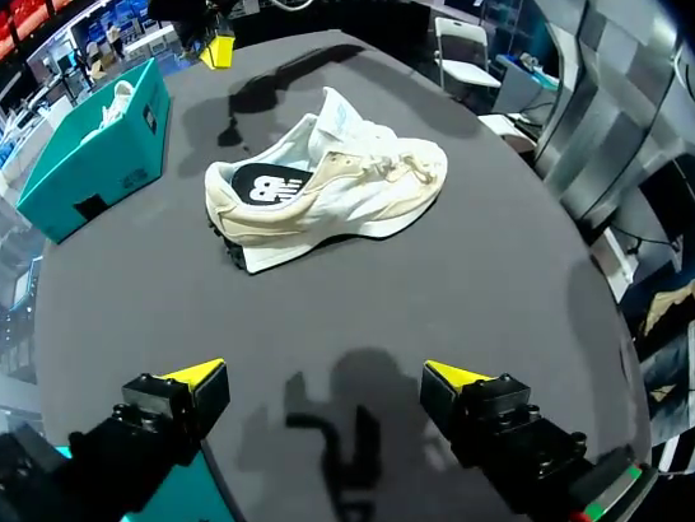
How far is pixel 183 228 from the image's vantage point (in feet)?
1.034

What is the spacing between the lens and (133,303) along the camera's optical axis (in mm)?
263

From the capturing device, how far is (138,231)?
313 millimetres

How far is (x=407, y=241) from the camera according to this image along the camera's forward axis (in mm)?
312

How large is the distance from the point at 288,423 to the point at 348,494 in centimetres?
9.5

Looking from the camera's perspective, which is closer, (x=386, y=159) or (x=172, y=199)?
(x=386, y=159)

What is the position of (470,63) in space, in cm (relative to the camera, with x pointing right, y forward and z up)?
(102.1, 159.5, 162.8)

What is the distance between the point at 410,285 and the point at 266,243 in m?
0.158

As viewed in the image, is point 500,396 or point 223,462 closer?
point 500,396

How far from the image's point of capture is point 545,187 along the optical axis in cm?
37.2

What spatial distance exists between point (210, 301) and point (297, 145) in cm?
19.3

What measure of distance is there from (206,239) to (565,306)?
0.484 metres

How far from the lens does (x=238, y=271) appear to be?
289 mm

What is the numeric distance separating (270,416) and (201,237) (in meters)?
0.231

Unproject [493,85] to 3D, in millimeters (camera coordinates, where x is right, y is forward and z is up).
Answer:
(964, 1299, 1152)

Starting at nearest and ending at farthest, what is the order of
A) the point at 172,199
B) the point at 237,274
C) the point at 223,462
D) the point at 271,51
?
1. the point at 223,462
2. the point at 237,274
3. the point at 172,199
4. the point at 271,51

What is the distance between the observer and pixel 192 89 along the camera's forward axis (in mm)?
525

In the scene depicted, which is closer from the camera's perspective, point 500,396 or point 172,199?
point 500,396

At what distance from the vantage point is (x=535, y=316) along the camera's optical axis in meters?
0.269

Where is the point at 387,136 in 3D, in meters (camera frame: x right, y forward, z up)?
(0.044, 0.265, 0.133)

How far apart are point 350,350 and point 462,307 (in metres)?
0.131

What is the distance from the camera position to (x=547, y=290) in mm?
284

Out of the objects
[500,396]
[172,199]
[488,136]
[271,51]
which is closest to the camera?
[500,396]
